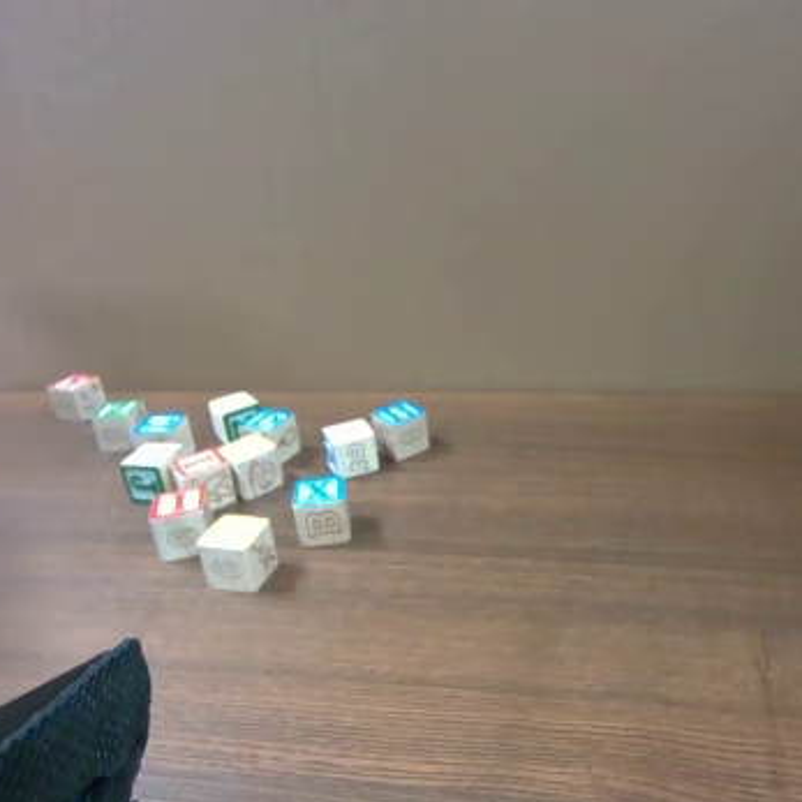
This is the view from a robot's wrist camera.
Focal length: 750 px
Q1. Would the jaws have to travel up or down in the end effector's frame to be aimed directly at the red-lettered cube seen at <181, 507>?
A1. The gripper should go down.

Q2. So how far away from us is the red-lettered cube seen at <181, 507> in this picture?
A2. Approximately 43.9 cm.

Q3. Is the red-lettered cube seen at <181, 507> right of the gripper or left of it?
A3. Looks like left.

